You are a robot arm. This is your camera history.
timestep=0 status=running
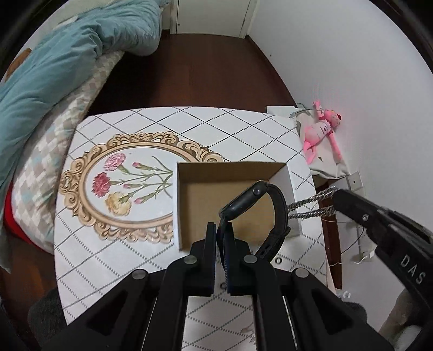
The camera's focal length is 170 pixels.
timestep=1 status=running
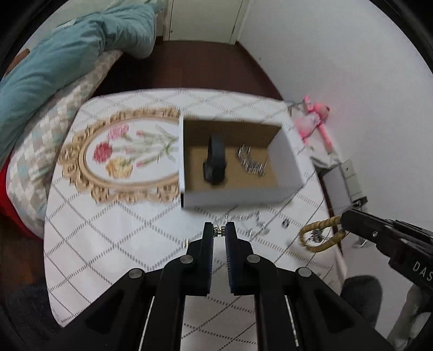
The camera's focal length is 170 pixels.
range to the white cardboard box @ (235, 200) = 233mm.
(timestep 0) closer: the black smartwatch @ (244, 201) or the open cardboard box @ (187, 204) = The black smartwatch.
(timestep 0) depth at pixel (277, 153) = 339mm.
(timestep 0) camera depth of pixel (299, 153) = 351mm.
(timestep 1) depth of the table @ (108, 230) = 202mm.
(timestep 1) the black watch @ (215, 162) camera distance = 231mm.
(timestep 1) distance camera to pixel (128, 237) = 206mm.
